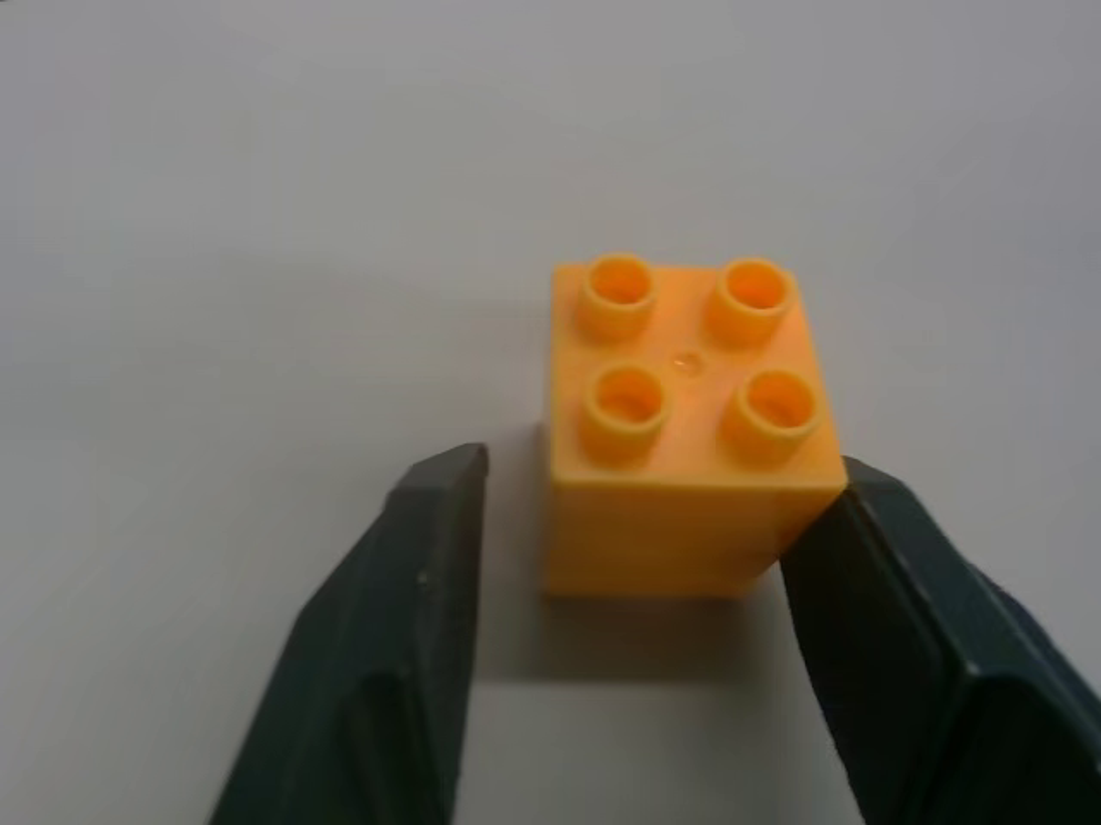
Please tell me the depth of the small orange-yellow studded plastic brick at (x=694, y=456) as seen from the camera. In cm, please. 7.4 cm.
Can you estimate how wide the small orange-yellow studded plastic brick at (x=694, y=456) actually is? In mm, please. 33 mm.
